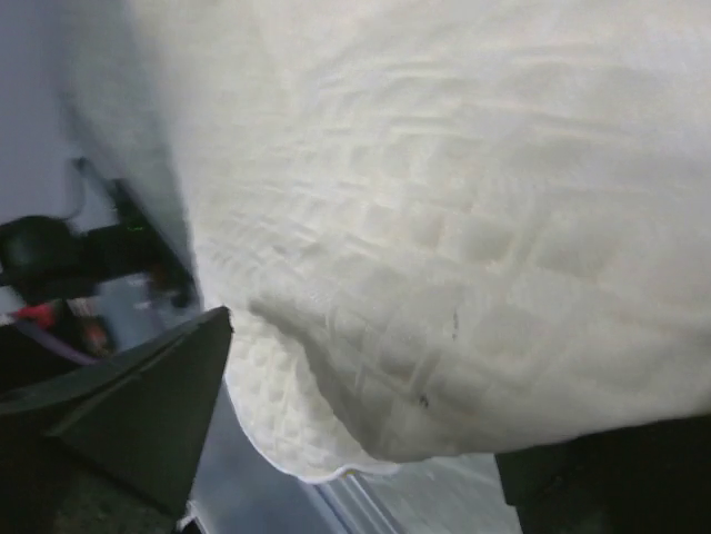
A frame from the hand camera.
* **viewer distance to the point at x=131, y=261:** 501 mm
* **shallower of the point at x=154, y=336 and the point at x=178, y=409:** the point at x=178, y=409
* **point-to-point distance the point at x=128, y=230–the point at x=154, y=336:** 195 mm
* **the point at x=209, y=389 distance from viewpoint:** 132 mm
